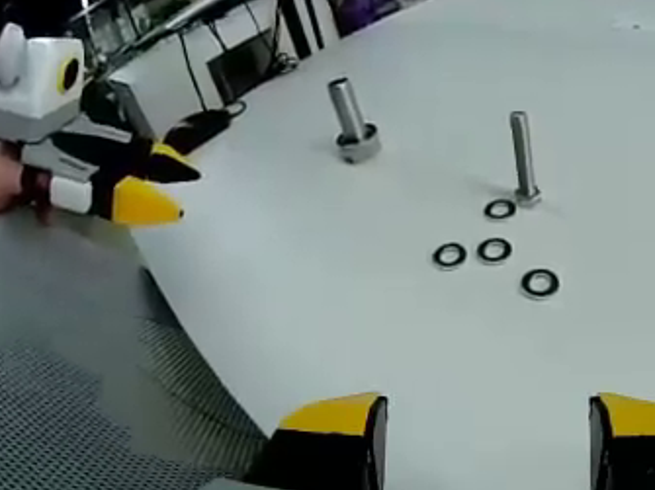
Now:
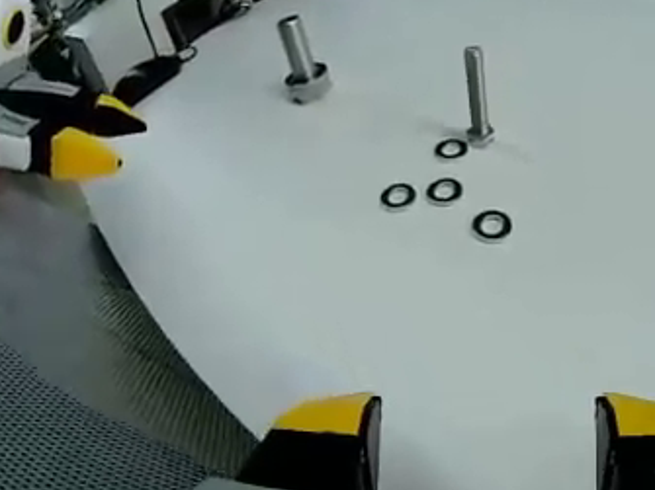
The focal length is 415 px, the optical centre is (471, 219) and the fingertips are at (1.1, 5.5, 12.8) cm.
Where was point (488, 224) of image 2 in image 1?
[536, 282]
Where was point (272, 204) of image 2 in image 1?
[325, 259]
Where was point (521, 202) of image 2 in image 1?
[569, 258]
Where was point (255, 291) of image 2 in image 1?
[307, 341]
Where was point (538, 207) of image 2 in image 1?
[584, 262]
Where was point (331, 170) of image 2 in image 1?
[382, 229]
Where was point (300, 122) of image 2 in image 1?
[350, 180]
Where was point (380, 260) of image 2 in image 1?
[431, 316]
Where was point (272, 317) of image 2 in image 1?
[324, 366]
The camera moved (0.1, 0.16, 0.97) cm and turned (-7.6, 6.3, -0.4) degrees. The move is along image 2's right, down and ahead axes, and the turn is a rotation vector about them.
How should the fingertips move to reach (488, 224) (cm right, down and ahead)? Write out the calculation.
Match in image 1: (536, 282)
Lens distortion: small
Corrected for the turn = (536, 282) rotated by (7.6, -6.3, 0.4) degrees = (489, 226)
Parallax in y = 226 − 224 = 2 px, too small to triangulate
Depth by eye ≈ 20.6 cm
Right of the camera = (x − centre x) × depth / focal length = (488 − 471) × 20.6 / 415 = 0.8 cm
Down from the camera = (y − centre y) × depth / focal length = (224 − 219) × 20.6 / 415 = 0.2 cm
From the fingertips = (right, down, depth) − fingertips = (0.8, 0.2, 20.6) − (1.1, 5.5, 12.8) = (-0.3, -5.3, 7.8) cm
Between the fingers? no
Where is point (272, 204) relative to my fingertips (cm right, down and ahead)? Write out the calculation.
Match in image 1: (325, 259)
Lens distortion: too large to triangulate
Depth by eye ≈ 23.0 cm
Right of the camera ≈ -12.0 cm
Down from the camera ≈ -0.9 cm
From the fingertips = (right, down, depth) − fingertips = (-12.0, -0.9, 23.0) − (1.1, 5.5, 12.8) = (-13.1, -6.4, 10.2) cm
Between the fingers? no
